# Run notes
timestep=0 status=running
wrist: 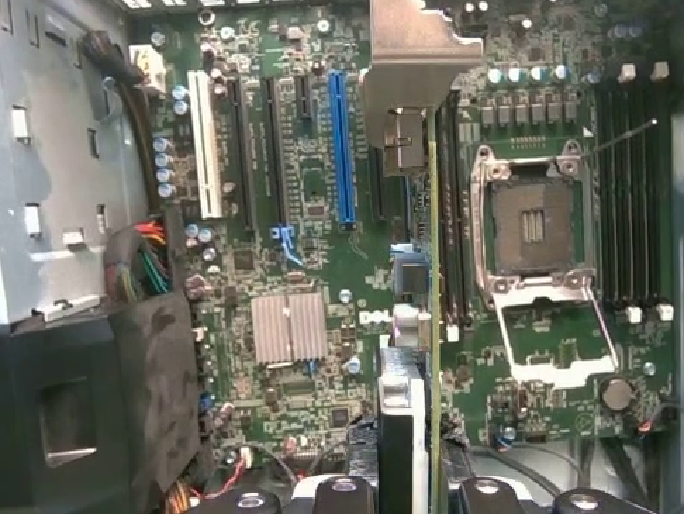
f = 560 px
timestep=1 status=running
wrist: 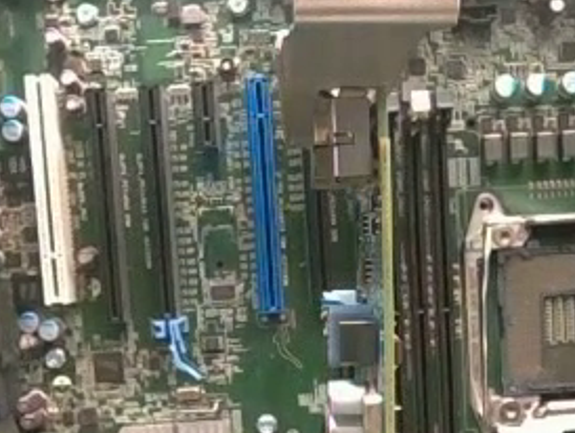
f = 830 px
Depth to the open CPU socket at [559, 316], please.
32.9 centimetres

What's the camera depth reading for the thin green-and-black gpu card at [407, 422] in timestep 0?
12.4 centimetres

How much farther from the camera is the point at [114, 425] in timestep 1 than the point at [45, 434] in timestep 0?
10.5 centimetres

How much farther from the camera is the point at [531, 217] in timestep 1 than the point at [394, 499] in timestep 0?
20.6 centimetres

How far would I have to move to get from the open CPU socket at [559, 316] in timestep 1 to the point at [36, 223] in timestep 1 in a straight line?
21.1 centimetres

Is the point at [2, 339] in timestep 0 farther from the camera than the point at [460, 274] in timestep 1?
no

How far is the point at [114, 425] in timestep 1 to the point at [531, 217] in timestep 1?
18.6 centimetres

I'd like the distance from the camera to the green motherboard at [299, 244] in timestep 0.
35.0 centimetres

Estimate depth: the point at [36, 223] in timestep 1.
33.0 centimetres

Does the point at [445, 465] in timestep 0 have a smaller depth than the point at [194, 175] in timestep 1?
yes

